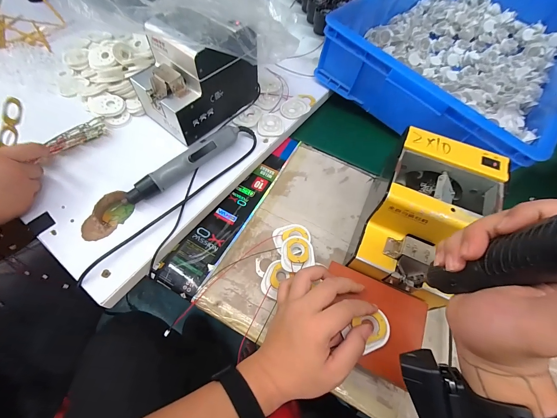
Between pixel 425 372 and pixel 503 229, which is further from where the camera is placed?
pixel 425 372

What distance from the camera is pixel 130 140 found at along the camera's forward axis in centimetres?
49.3

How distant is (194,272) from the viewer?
387 millimetres

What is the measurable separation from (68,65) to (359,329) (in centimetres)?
73.3

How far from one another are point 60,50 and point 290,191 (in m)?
0.63

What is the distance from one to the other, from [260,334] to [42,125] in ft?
1.93

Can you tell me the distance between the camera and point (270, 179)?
482 millimetres

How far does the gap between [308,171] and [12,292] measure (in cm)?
57.0

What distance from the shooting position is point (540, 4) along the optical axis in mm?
677

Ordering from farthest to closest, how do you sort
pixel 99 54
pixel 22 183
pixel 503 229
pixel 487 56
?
pixel 487 56, pixel 99 54, pixel 22 183, pixel 503 229

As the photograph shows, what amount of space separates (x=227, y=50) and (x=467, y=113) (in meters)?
0.38

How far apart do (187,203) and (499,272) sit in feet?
1.24

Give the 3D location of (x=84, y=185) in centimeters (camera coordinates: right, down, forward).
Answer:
(-33.2, -4.0, 44.2)

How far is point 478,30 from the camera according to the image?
669mm

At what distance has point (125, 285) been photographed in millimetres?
359

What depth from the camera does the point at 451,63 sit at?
63.5 cm

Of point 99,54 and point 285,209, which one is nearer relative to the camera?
point 285,209

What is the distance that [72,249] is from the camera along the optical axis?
40.1 centimetres

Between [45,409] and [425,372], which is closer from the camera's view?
[425,372]

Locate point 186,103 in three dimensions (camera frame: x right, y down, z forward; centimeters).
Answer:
(-14.5, -16.5, 40.9)

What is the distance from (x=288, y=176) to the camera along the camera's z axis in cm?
48.5

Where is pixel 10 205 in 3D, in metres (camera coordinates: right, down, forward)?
(-0.378, -0.005, 0.362)

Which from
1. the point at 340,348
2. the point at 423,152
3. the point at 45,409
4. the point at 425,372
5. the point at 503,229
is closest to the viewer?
the point at 503,229
